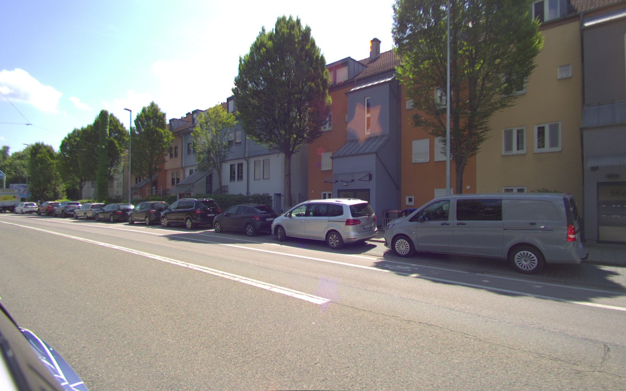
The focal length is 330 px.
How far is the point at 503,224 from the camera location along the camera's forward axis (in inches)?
318

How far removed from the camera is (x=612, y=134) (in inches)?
431

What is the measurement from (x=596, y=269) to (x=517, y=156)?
827cm

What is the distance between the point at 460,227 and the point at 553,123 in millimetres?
9261

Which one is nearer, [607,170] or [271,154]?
[607,170]

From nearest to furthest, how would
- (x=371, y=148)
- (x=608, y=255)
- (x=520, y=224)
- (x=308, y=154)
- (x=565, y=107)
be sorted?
(x=520, y=224) < (x=608, y=255) < (x=565, y=107) < (x=371, y=148) < (x=308, y=154)

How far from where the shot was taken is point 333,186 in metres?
18.9

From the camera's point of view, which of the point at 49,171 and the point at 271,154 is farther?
the point at 49,171

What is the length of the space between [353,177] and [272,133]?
594 centimetres

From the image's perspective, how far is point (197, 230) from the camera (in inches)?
746

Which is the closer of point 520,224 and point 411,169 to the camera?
point 520,224

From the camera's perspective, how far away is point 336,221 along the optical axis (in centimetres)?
1147

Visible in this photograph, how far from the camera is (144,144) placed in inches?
1222

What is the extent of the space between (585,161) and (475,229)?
250 inches

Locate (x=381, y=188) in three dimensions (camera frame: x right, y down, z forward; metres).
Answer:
(3.95, -0.31, 17.45)

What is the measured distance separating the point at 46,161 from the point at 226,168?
1392 inches

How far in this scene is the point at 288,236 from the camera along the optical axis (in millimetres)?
13135

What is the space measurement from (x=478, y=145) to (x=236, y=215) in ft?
36.7

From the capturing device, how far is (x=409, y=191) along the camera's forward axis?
725 inches

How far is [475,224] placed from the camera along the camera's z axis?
851cm

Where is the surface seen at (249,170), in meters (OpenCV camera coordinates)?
(-4.93, -1.93, 27.23)

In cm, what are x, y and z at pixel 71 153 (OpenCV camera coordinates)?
(-2998, -508, 4121)

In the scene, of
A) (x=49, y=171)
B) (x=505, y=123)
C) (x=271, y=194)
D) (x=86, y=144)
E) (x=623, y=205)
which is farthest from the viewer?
(x=49, y=171)
